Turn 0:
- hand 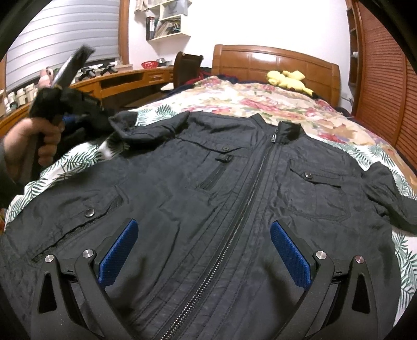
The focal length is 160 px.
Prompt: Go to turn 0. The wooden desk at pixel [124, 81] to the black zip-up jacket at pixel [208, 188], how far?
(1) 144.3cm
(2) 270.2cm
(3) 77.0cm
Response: 1

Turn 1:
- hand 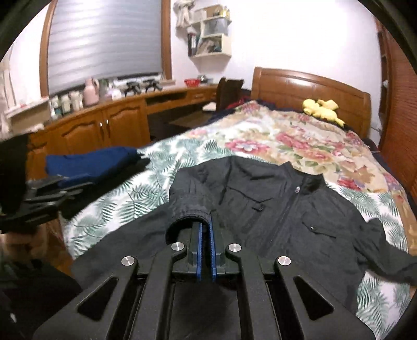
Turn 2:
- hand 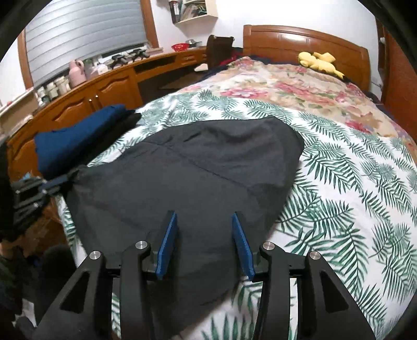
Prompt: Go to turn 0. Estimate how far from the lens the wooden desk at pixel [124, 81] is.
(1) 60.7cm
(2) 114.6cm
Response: 2

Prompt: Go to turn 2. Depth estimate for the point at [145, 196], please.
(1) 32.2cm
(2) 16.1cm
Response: 2

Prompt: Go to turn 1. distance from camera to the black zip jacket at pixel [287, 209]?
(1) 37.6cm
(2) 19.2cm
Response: 1

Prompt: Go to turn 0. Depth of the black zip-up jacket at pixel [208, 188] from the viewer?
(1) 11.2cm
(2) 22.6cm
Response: 2

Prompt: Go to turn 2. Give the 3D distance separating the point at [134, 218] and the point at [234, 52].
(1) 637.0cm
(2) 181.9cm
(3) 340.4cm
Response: 2

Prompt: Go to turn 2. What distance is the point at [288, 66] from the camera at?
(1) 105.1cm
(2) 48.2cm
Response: 1

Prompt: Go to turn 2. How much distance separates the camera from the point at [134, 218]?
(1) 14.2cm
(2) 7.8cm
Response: 1

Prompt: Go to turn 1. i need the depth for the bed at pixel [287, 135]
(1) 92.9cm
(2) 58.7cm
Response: 1

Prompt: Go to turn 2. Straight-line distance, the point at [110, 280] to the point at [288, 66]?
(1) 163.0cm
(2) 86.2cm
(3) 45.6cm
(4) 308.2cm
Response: 1

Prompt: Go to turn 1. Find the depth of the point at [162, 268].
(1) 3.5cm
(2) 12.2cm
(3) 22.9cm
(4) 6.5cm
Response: 4

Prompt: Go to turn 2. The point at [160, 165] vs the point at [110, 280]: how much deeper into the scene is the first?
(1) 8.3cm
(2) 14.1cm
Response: 2

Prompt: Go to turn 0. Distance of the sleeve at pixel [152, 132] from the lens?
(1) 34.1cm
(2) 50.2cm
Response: 1

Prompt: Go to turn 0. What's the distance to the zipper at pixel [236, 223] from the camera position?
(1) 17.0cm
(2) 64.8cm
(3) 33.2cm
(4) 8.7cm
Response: 1

